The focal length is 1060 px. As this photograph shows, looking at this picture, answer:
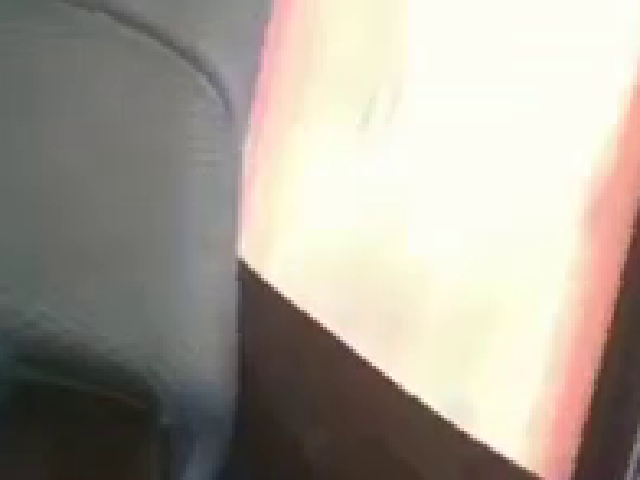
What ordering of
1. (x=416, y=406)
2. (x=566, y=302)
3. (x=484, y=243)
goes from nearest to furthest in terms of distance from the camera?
(x=416, y=406)
(x=484, y=243)
(x=566, y=302)

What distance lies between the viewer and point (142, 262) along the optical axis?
85mm

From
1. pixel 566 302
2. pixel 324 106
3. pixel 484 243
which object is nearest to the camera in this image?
pixel 324 106

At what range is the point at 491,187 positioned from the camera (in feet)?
1.179

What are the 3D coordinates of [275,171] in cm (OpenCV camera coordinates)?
(-1.2, -1.7, 27.0)

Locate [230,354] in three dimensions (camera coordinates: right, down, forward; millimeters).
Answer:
(-8, 9, 87)

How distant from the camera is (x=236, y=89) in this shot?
0.333 ft

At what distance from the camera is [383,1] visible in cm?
28.8

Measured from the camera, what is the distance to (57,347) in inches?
3.09

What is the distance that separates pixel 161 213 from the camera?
8.8cm

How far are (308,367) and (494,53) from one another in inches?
10.71

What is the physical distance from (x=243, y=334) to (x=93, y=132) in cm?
2.1

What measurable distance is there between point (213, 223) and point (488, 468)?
0.034m

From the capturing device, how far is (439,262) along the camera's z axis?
345 mm

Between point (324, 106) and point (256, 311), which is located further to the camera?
point (324, 106)

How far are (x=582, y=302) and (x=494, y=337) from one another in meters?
0.064

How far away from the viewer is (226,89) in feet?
0.329

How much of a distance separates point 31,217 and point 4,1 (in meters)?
0.021

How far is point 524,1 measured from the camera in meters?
0.347

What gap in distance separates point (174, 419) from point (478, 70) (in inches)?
10.68

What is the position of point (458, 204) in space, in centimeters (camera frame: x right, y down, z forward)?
(4.1, -1.2, 34.5)

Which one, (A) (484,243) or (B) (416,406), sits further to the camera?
(A) (484,243)
